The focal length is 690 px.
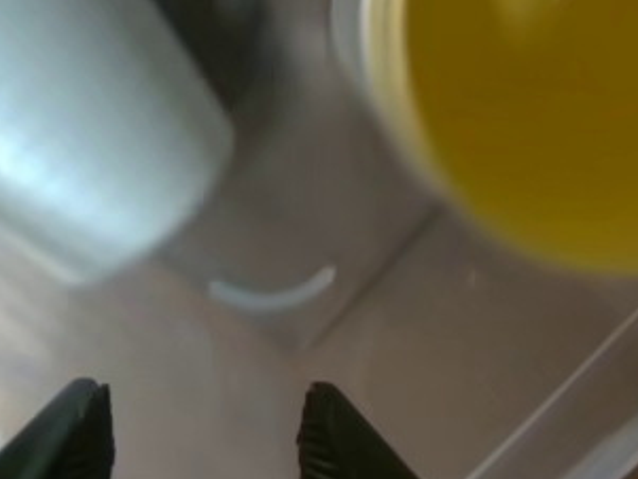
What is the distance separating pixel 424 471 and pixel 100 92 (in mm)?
173

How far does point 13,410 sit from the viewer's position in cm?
21.4

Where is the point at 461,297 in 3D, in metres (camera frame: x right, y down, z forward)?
(0.043, 0.018, 0.228)

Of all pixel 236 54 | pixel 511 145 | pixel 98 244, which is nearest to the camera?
pixel 511 145

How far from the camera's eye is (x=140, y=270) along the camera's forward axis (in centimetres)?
20.8

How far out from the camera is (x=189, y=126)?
146 mm

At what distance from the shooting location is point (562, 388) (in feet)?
0.799

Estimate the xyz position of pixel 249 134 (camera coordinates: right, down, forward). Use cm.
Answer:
(-2.1, -3.1, 20.2)

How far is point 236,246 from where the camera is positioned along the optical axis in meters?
0.211

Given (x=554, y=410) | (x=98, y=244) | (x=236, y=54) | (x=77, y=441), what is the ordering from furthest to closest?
1. (x=554, y=410)
2. (x=236, y=54)
3. (x=98, y=244)
4. (x=77, y=441)

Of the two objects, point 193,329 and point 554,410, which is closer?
point 193,329

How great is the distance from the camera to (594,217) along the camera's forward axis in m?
0.114

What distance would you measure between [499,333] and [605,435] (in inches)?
2.09

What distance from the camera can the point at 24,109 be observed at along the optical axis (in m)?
0.127

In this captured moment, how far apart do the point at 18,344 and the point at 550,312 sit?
0.168m

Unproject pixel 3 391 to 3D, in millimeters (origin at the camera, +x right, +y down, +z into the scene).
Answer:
(-102, 49, 212)

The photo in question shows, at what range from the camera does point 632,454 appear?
0.255 m

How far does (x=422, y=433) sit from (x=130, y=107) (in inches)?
6.10

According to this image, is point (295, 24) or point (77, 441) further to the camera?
point (295, 24)

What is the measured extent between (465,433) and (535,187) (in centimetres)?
15.0

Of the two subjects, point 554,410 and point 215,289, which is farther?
point 554,410

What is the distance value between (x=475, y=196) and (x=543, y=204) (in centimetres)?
1.1

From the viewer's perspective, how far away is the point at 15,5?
0.123 meters
